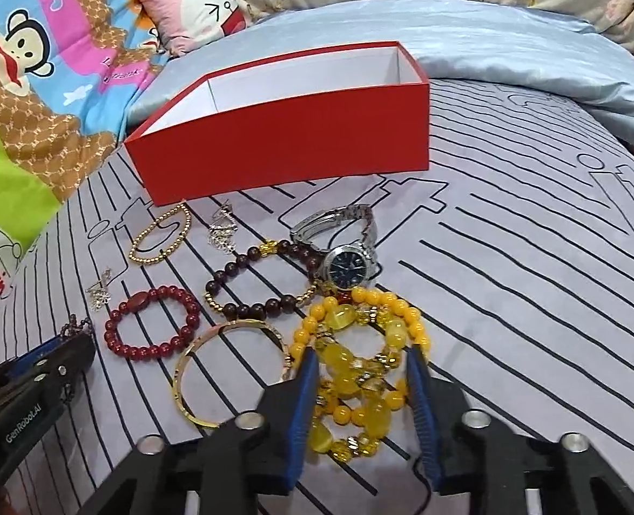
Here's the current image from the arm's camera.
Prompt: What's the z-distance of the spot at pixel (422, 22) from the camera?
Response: Somewhere near 58.9 cm.

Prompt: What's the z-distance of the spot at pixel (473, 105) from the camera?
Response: Somewhere near 29.5 cm.

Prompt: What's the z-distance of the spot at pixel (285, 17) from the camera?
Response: Somewhere near 87.1 cm.

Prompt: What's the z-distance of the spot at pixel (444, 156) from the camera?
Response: Somewhere near 23.5 cm.

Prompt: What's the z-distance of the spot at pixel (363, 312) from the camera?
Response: Somewhere near 15.1 cm.

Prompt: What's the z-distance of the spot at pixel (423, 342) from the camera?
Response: Somewhere near 13.3 cm.

